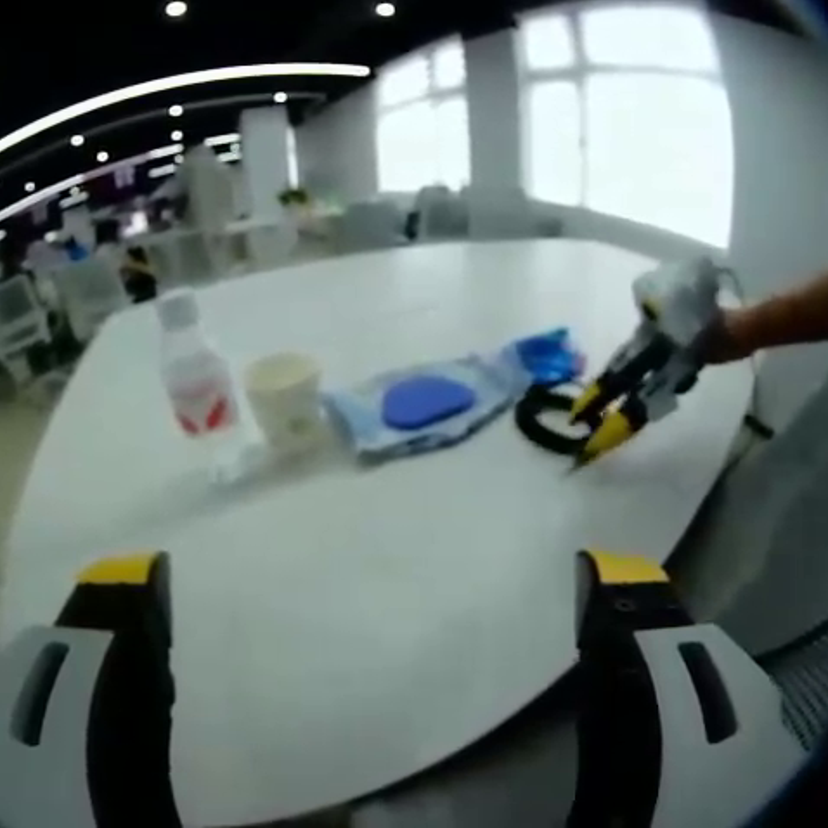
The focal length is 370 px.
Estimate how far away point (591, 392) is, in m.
0.311
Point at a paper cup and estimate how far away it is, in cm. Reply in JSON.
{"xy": [281, 381], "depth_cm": 30.8}
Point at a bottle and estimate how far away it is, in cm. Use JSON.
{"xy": [198, 378], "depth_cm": 26.5}
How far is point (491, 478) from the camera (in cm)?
31.1
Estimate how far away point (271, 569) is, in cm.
24.5
